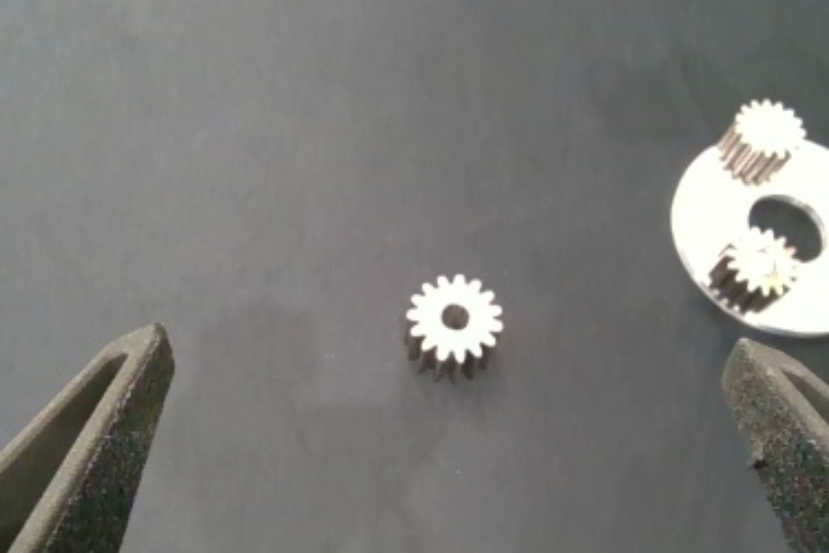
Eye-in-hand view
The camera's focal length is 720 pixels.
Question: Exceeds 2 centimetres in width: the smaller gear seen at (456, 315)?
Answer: Yes.

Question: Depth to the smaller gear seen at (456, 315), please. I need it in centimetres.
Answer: 38.8

